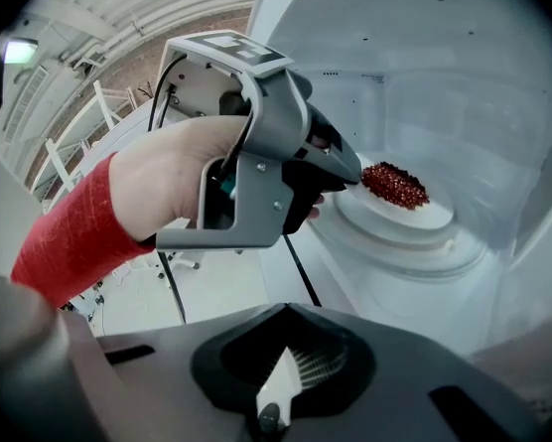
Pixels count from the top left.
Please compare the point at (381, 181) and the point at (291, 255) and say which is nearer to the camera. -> the point at (381, 181)
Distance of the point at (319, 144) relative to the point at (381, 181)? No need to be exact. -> 10 cm
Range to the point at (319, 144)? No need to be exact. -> 12 cm
